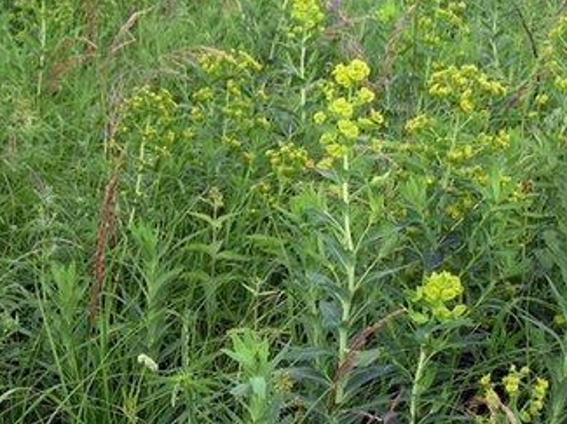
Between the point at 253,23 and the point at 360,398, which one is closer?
the point at 360,398

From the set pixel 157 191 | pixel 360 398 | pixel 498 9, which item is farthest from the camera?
pixel 498 9

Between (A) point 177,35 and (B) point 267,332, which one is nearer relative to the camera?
(B) point 267,332

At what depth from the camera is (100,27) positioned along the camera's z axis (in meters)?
3.61

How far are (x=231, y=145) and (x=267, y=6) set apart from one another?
1061 millimetres

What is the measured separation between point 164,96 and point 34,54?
1.15 meters

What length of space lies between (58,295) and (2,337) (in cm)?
14

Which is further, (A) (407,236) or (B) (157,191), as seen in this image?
(B) (157,191)

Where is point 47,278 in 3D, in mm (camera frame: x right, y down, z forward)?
(-521, 146, 2122)

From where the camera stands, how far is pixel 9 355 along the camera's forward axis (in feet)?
6.53

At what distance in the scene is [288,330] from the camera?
6.96 ft

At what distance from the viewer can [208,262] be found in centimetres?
238

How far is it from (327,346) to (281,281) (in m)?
0.58

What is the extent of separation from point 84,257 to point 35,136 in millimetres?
606

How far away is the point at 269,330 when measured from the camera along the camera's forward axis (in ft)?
6.60

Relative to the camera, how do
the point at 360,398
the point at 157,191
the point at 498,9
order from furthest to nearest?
the point at 498,9, the point at 157,191, the point at 360,398

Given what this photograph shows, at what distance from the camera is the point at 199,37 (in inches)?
140

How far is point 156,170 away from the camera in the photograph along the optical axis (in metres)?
2.44

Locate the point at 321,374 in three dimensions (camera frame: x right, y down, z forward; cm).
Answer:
(7, 30, 177)

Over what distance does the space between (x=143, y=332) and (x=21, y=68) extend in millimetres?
1391

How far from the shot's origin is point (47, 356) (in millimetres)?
2054

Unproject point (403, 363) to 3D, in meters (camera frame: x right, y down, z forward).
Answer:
(0.24, 0.30, 1.92)

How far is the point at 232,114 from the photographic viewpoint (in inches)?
93.3
